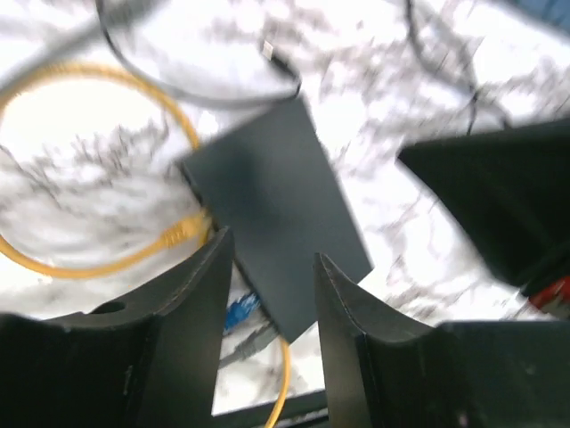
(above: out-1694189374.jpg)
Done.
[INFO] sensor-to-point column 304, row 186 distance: 0.257 m
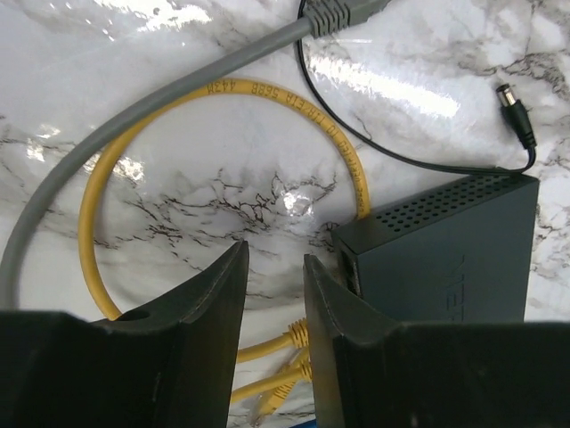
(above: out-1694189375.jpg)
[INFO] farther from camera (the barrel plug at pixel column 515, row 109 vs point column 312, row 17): The barrel plug at pixel column 515, row 109
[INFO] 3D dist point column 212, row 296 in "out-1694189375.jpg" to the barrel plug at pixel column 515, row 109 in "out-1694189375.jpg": 0.165 m
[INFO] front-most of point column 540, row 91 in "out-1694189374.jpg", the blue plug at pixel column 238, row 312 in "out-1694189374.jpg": The blue plug at pixel column 238, row 312 in "out-1694189374.jpg"
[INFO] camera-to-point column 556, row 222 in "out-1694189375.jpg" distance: 0.211 m
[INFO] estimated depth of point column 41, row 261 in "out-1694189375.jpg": 0.152 m
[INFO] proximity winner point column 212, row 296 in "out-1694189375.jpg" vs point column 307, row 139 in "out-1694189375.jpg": Point column 212, row 296 in "out-1694189375.jpg"
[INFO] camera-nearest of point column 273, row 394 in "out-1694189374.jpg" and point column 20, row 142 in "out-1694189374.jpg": Point column 20, row 142 in "out-1694189374.jpg"
